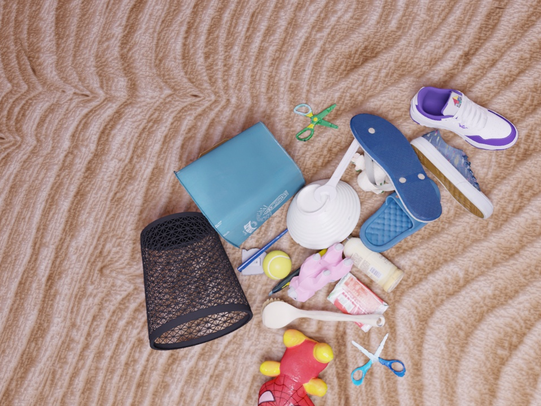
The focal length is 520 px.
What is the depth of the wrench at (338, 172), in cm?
114.9
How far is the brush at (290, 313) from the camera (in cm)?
109.2
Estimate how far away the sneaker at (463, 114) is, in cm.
111.7
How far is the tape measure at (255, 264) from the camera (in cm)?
119.6
